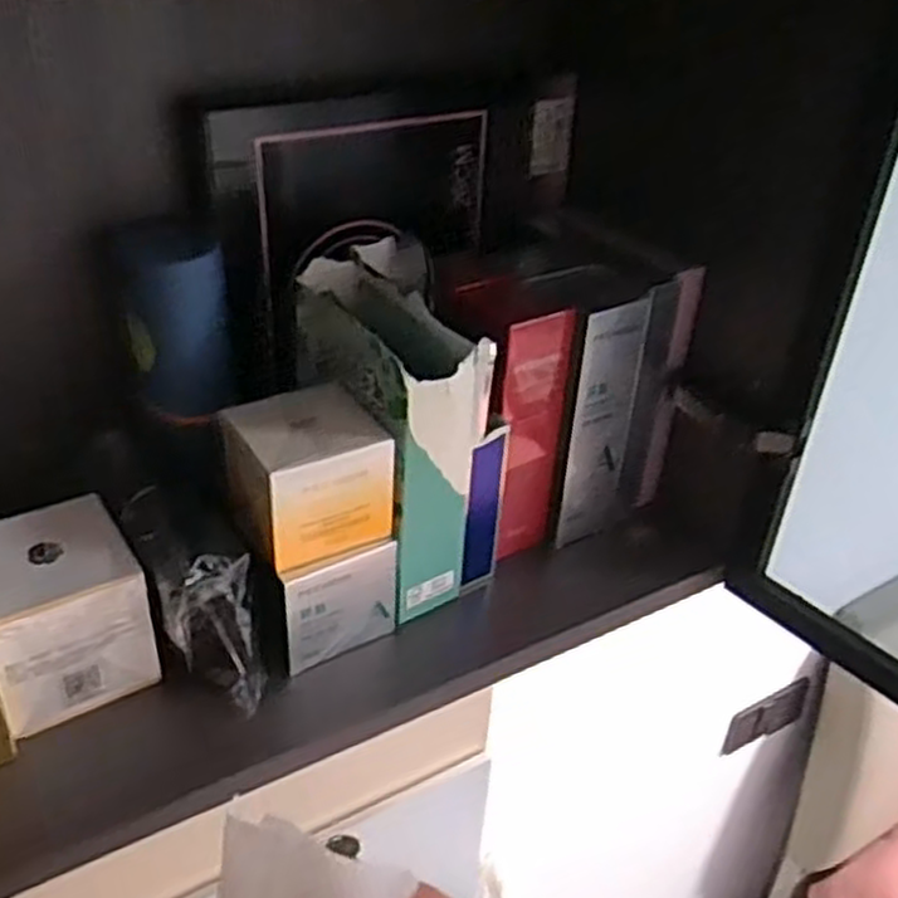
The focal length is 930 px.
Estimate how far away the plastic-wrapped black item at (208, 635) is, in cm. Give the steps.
Endpoints: (223, 555), (246, 716)
Real size: about 8.2 cm
Size in the image = sqrt((246 - 223)^2 + (716 - 555)^2) = 163 px
Distance from the camera = focal length * real size / size in the image = 930 * 8.2 / 163 = 46.8 cm
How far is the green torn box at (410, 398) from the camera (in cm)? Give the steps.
Endpoints: (351, 252), (485, 580)
Real size: about 21.0 cm
Size in the image = sqrt((485 - 351)^2 + (580 - 252)^2) = 354 px
Distance from the camera = focal length * real size / size in the image = 930 * 21.0 / 354 = 55.2 cm
